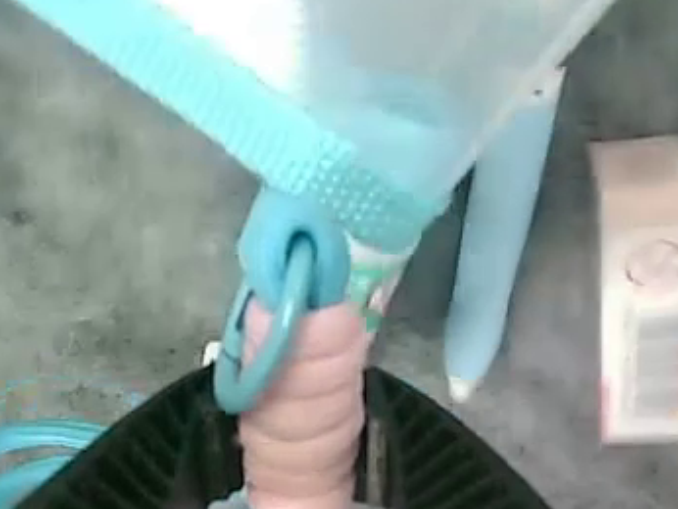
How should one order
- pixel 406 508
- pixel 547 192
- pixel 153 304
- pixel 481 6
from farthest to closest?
pixel 153 304 > pixel 547 192 > pixel 481 6 > pixel 406 508

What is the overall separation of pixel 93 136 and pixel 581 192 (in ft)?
0.287

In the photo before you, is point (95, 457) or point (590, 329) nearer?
point (95, 457)

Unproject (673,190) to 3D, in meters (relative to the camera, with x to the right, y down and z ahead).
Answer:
(0.053, -0.010, 0.140)

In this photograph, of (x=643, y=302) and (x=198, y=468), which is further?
(x=643, y=302)

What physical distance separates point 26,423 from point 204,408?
0.100 metres

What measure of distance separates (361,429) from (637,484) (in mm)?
100

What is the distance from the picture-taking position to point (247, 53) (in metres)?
0.143

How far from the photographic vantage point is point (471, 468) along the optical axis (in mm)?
109

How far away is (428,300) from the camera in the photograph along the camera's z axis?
17.3 cm

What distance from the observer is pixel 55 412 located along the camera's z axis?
20.2cm

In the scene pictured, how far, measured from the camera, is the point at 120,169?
0.528 ft

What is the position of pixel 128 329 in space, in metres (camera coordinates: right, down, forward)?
(-0.044, 0.016, 0.185)

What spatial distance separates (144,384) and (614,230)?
0.349ft

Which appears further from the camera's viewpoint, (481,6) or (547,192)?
(547,192)

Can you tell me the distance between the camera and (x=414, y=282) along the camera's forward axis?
0.560ft

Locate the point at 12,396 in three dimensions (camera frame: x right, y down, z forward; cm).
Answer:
(-7.4, 3.2, 20.0)

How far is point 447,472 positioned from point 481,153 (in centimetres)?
6.1

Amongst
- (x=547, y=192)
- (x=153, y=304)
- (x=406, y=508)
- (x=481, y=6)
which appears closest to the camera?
(x=406, y=508)

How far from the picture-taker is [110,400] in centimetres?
19.8

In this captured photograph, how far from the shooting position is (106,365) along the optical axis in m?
0.192

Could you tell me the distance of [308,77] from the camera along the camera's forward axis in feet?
0.466
